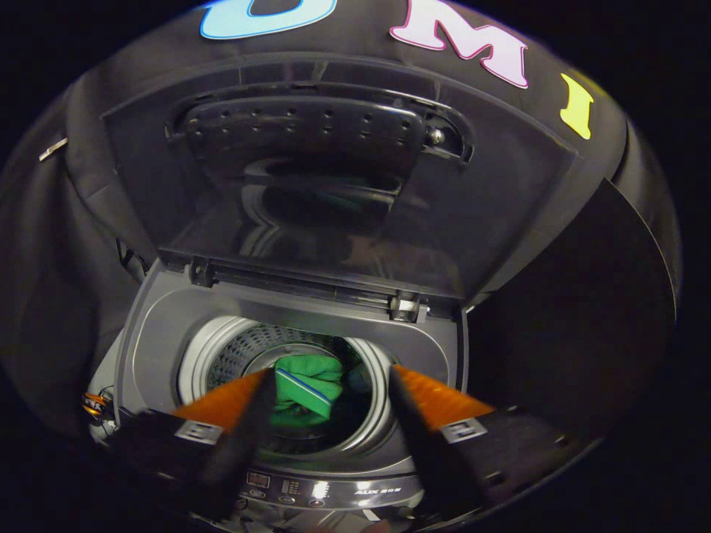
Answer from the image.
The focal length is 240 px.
Estimate how far from the lens pixel (329,228) is.
A: 65.4 centimetres B: 9.9 centimetres C: 34.8 centimetres D: 18.5 centimetres
D
How far from the camera would you say pixel (534,319) is?
A: 2.5 centimetres B: 9.8 centimetres C: 5.0 centimetres D: 19.4 centimetres
D
Tell me the distance from the viewpoint to pixel (246,228).
A: 9.0 centimetres B: 4.3 centimetres C: 18.8 centimetres
C
Length of the straight line joining the washing machine at (151,326) and the lid at (329,184)?
A: 77.3 centimetres B: 139.4 centimetres C: 23.7 centimetres D: 42.8 centimetres
C
Which is more close to camera, the washing machine at (151,326) or the lid at (329,184)?
A: the washing machine B: the lid
B
Depth reading at pixel (224,247)?
A: 7.5 centimetres B: 12.5 centimetres C: 20.7 centimetres D: 4.5 centimetres
C
Estimate depth: pixel (158,380).
A: 17.2 centimetres B: 28.3 centimetres
A
I wonder if pixel (389,257) is further away from the camera than pixel (459,303).
A: Yes B: No
B
